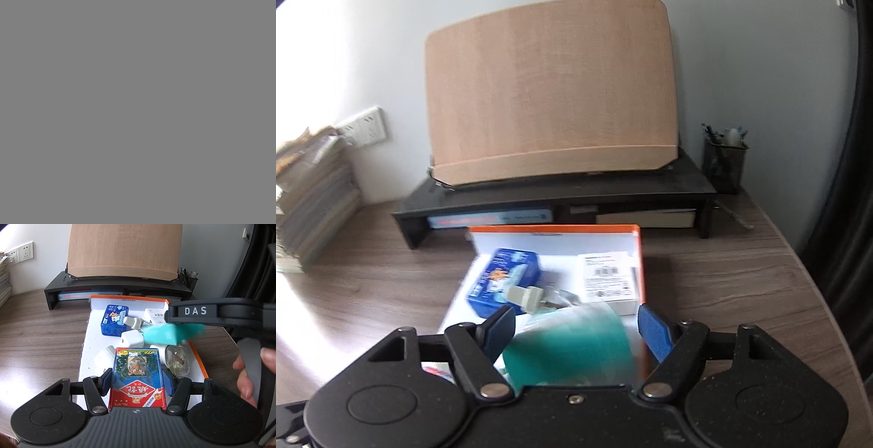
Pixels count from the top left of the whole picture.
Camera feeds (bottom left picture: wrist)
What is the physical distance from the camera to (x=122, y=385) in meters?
0.13

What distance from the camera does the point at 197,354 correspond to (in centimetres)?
23.8

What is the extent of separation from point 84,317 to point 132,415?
33.2cm

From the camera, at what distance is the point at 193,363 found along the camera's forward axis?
9.37 inches

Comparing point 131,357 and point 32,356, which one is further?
point 32,356

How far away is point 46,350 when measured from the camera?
23.9 cm

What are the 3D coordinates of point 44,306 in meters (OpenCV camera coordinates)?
(-0.323, -0.124, 0.351)

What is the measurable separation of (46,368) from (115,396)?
18.7 centimetres

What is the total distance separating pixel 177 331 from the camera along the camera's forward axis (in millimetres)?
131

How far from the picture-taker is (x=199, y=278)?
1.922ft

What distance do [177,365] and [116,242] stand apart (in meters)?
0.40

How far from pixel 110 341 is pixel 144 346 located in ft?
0.25

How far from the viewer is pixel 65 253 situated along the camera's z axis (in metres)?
0.38

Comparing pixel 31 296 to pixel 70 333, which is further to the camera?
pixel 31 296

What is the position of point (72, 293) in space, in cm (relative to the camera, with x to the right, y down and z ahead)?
(-21.8, -16.3, 37.5)

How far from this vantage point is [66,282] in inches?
12.79
